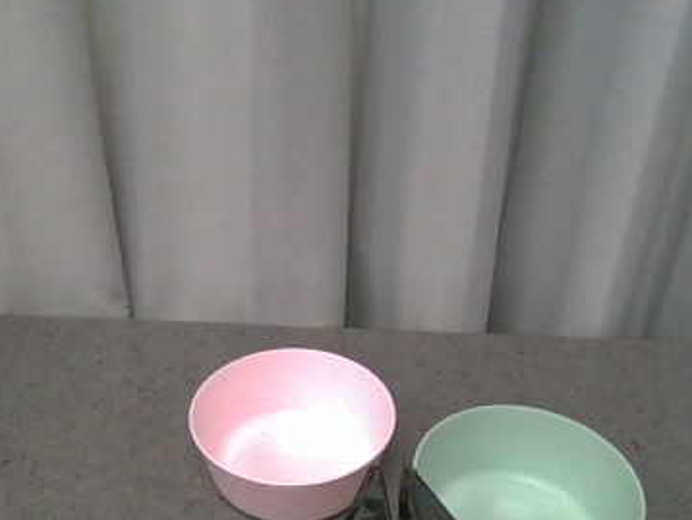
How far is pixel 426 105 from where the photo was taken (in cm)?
53.2

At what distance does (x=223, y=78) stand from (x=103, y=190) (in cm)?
12.8

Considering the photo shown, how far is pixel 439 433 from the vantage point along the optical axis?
1.423ft

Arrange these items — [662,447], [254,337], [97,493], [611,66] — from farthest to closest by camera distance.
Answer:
[254,337] > [611,66] > [662,447] > [97,493]

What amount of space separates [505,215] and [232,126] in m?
0.216

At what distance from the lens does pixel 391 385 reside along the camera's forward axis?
1.803 feet

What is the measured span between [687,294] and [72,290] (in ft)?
1.621

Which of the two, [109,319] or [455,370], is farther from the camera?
[109,319]

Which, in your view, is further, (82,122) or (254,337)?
(254,337)

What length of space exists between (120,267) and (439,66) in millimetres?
283

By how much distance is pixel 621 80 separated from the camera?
21.21 inches

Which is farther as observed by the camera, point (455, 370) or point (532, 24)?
point (455, 370)

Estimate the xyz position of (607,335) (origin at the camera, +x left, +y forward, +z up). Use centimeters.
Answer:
(-21.0, 62.5, -6.1)

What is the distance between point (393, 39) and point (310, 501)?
0.991ft

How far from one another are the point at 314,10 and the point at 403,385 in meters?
0.260

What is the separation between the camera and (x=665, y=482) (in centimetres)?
47.0

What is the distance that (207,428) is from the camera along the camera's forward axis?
0.454 meters

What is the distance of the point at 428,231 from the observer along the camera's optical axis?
0.577m

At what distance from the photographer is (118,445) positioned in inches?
18.97

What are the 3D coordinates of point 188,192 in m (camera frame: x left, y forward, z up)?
(0.115, 0.561, 0.049)

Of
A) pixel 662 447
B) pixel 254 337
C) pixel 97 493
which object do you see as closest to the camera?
pixel 97 493

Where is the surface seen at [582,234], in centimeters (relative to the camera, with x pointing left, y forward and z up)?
(-17.9, 59.5, 1.8)

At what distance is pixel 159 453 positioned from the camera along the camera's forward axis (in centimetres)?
47.6
